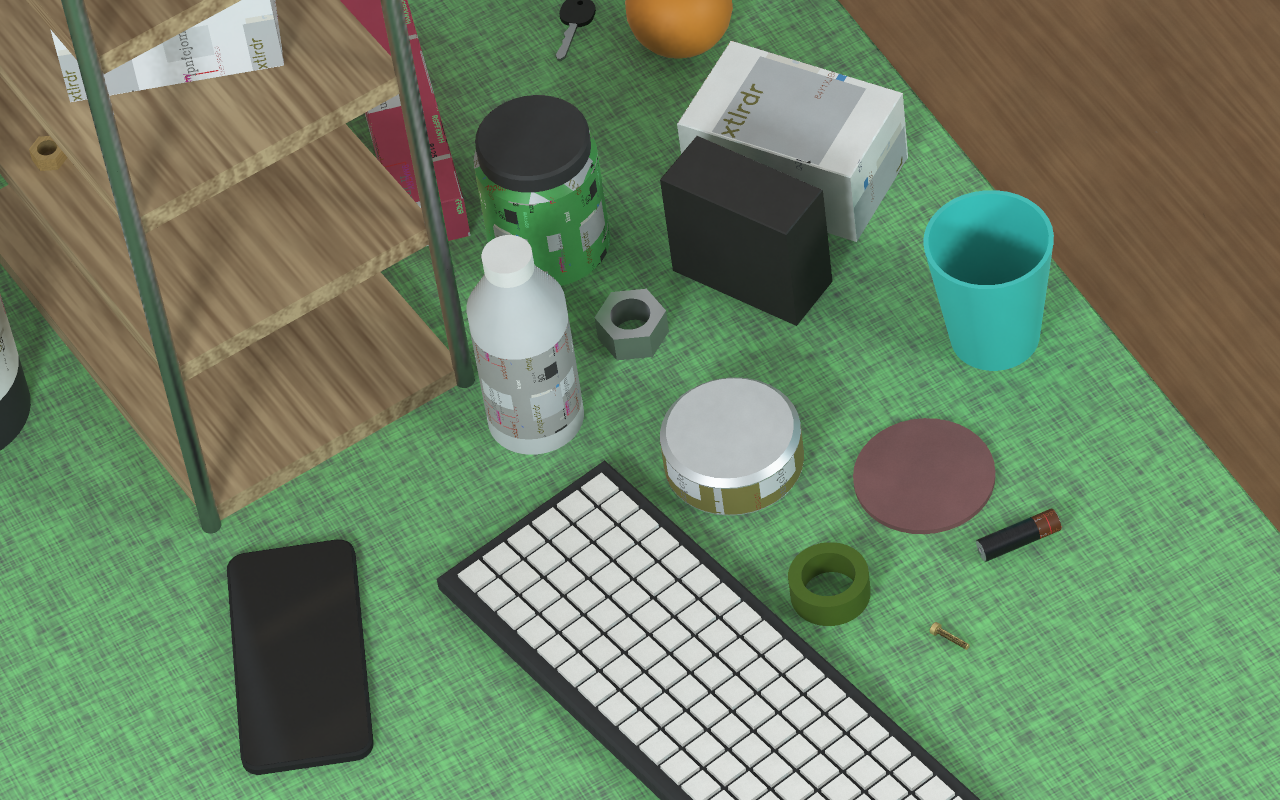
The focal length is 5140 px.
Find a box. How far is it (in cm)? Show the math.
Location: (805, 128)
Opposite edges: (707, 77), (894, 178)
Apparent span = √((894 - 707)² + (178 - 77)²) = 213 px
True span ≈ 13.3 cm
Depth = focal length × true span / apparent span = 5140 × 13.3 / 213 = 320.9 cm
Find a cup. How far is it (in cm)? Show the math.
Location: (991, 275)
Opposite edges: (970, 365), (995, 190)
Apparent span = √((995 - 970)² + (365 - 190)²) = 177 px
True span ≈ 10.8 cm
Depth = focal length × true span / apparent span = 5140 × 10.8 / 177 = 313.6 cm
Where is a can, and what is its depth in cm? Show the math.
Location: (732, 446)
Opposite edges: (662, 456), (801, 436)
Apparent span = √((801 - 662)² + (456 - 436)²) = 140 px
True span ≈ 8.4 cm
Depth = focal length × true span / apparent span = 5140 × 8.4 / 140 = 308.4 cm
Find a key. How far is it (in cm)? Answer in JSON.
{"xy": [574, 20], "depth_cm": 335.3}
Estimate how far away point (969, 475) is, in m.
3.085
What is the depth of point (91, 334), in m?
3.209
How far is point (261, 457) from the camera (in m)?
3.133
